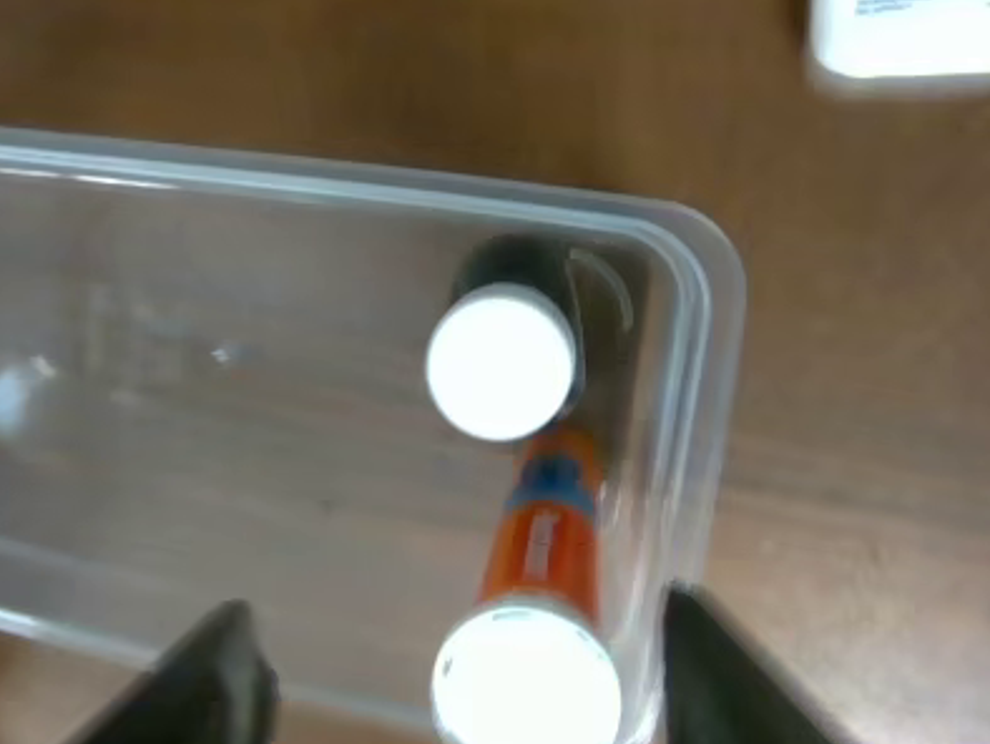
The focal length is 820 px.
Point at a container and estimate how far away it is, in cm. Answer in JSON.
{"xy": [48, 413], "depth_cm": 33.0}
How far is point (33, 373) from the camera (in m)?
0.33
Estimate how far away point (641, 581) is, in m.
0.28
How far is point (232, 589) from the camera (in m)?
0.32
